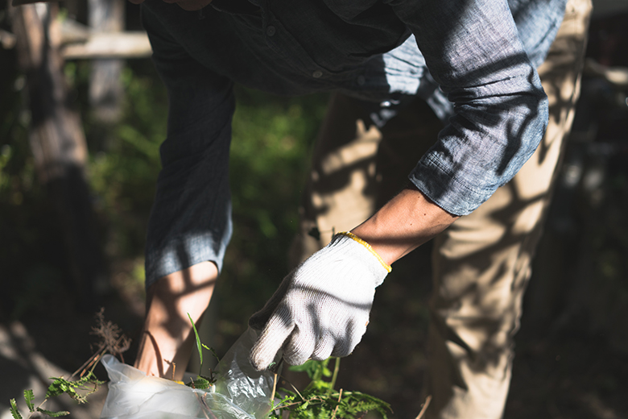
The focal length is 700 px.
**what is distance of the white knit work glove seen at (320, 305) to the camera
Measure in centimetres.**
75.9 cm

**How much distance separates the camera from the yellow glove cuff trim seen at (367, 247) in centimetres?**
77.7 cm

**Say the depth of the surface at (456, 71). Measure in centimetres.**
72.6 cm

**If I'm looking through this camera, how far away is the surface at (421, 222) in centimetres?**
76.9 cm

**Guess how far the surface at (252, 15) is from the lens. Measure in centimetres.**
84.2 cm

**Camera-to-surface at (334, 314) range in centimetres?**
76.3 cm

